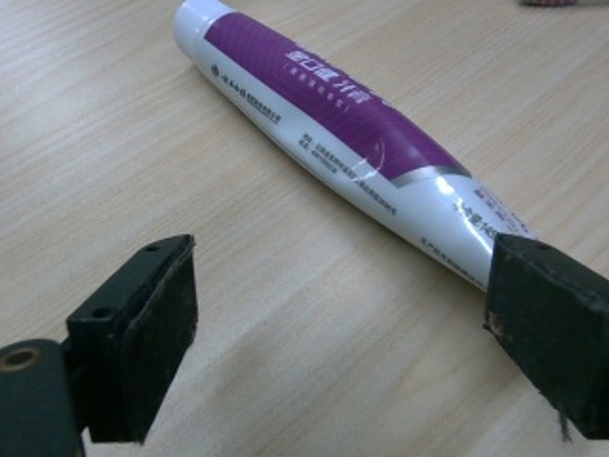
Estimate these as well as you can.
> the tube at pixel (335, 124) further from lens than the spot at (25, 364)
Yep.
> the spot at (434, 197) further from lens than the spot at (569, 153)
Nope.
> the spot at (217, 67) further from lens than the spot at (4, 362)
Yep.
